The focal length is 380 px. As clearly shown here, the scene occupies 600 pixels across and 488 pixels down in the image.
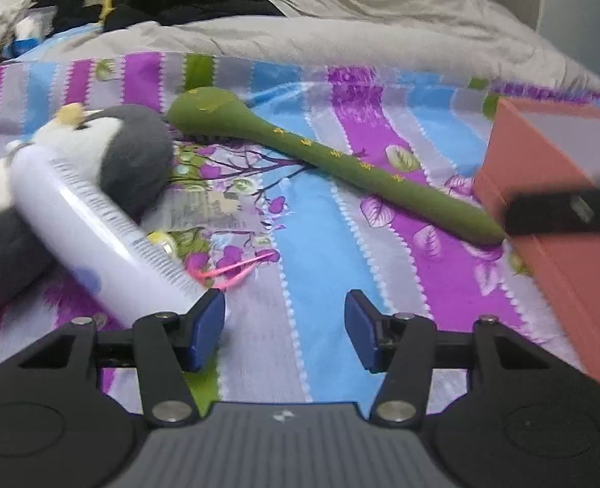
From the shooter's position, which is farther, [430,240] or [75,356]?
[430,240]

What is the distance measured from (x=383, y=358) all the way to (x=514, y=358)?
1.43 inches

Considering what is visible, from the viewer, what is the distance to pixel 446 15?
2.679ft

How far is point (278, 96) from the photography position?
0.539 metres

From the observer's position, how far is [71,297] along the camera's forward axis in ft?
1.005

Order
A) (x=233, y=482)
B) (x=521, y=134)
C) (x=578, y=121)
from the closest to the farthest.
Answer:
1. (x=233, y=482)
2. (x=521, y=134)
3. (x=578, y=121)

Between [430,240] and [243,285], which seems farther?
[430,240]

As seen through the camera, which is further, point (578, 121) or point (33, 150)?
point (578, 121)

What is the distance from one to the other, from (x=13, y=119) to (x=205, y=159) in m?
0.412

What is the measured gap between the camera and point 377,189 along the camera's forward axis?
15.95 inches

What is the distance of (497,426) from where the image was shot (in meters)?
0.051

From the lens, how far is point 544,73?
663 millimetres

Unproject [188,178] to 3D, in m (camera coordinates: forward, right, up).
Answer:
(0.416, -0.126, 0.073)

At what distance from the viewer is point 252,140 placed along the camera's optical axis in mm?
473

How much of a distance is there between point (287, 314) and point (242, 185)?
6.91 inches

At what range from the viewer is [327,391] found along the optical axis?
0.255 metres

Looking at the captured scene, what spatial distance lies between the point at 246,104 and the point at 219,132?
0.305ft

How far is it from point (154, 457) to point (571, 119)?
0.528m

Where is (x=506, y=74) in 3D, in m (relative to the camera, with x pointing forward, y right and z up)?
(0.616, 0.412, 0.321)

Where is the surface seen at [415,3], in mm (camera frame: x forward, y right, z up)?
(844, 319, 637)

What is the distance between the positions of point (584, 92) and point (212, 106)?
33.22 inches

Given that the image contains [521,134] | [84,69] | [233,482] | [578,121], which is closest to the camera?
[233,482]

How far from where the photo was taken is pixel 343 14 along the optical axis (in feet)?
2.733
